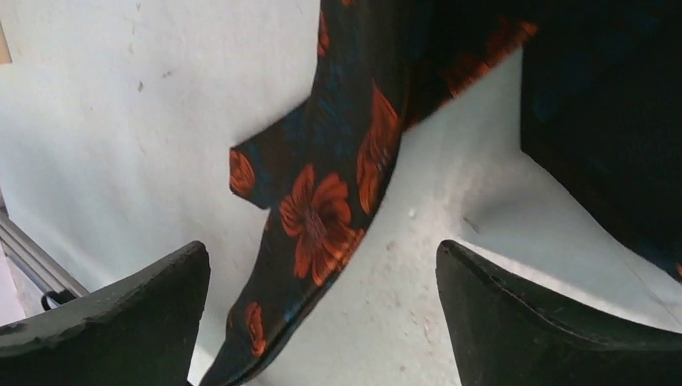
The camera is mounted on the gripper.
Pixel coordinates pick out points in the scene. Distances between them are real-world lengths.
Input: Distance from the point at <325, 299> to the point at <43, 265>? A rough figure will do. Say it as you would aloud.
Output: four hundred sixty-three millimetres
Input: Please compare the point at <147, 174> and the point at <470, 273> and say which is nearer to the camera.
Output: the point at <470, 273>
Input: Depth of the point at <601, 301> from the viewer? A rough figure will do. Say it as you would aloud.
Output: one hundred thirty-six millimetres
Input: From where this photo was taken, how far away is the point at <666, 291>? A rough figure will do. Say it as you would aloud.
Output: one hundred twenty-five millimetres
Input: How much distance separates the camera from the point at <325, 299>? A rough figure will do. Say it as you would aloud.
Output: two hundred fifteen millimetres
